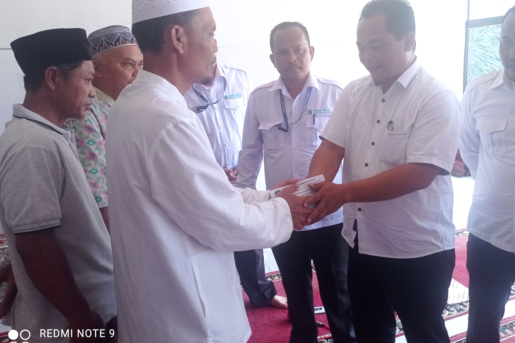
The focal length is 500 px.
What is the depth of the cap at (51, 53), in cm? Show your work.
Edges: (14, 56), (88, 40)
Actual span ~ 20.1 cm
Span in pixels = sqrt((88 - 14)**2 + (56 - 40)**2) = 76 px
Depth = focal length * actual span / span in pixels = 500 * 20.1 / 76 = 132.2 cm
